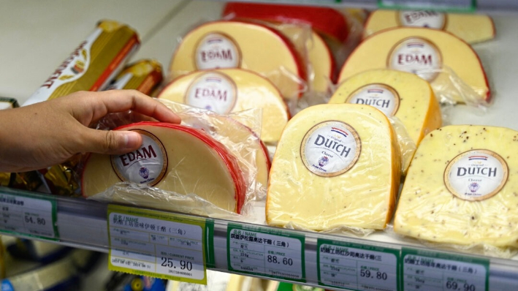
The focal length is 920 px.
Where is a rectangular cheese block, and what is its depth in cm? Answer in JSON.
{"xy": [334, 169], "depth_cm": 71.6}
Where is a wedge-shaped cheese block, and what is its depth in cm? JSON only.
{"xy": [171, 166], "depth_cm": 73.4}
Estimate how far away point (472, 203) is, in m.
0.673
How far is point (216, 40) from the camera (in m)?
0.948
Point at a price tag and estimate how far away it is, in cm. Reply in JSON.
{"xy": [157, 244], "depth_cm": 72.3}
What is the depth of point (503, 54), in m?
0.905
